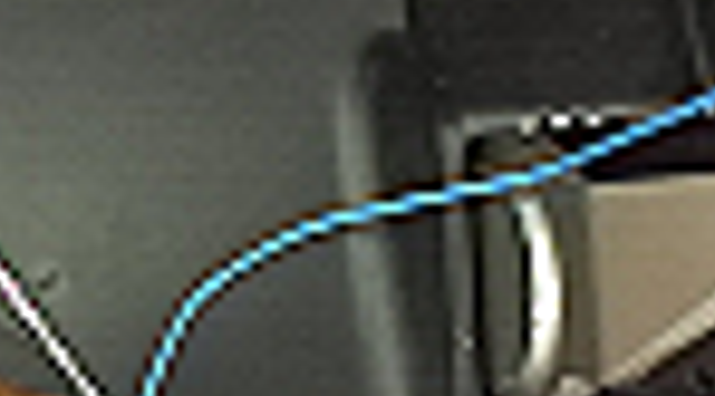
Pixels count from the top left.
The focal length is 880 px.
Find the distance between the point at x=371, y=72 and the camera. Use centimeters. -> 42.6 cm
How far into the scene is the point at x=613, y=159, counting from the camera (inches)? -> 14.1 in
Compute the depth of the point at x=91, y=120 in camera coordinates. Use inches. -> 15.6 in
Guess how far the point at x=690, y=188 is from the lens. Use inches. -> 11.5 in
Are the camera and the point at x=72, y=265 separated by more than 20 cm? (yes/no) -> Yes
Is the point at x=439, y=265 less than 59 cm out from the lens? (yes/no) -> Yes
